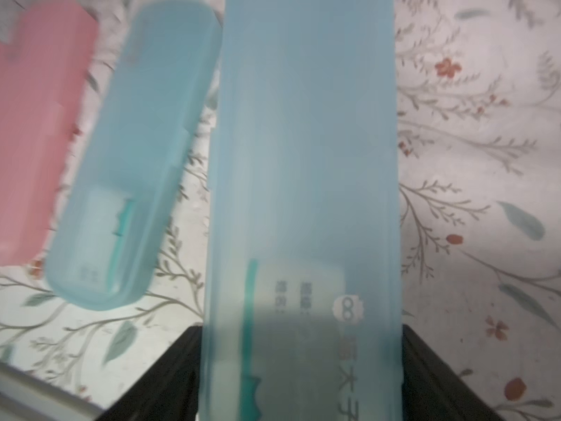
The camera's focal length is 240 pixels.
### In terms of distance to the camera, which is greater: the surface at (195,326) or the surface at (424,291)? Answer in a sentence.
Ranking the surface at (195,326) and the surface at (424,291) by depth, the farther comes out as the surface at (424,291).

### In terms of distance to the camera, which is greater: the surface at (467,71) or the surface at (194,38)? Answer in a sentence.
Ranking the surface at (467,71) and the surface at (194,38) by depth, the farther comes out as the surface at (194,38).

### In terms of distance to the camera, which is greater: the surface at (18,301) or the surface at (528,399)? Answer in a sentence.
Ranking the surface at (18,301) and the surface at (528,399) by depth, the farther comes out as the surface at (18,301).

